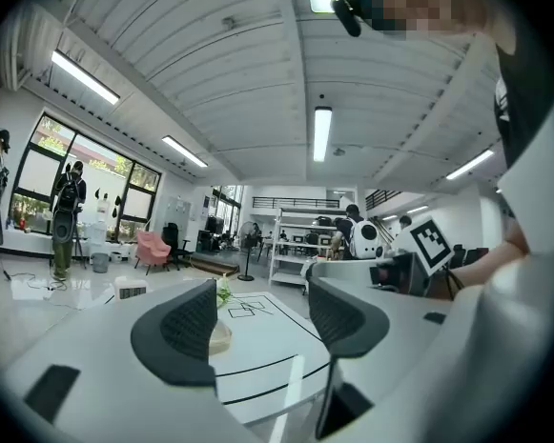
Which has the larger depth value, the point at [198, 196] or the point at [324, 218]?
point at [198, 196]
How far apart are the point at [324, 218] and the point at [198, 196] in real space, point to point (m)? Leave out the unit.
3.94
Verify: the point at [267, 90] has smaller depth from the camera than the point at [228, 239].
Yes
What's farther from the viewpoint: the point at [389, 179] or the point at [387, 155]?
point at [389, 179]
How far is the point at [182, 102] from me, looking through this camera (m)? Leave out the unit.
1.49
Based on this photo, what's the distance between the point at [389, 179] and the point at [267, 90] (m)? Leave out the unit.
3.76
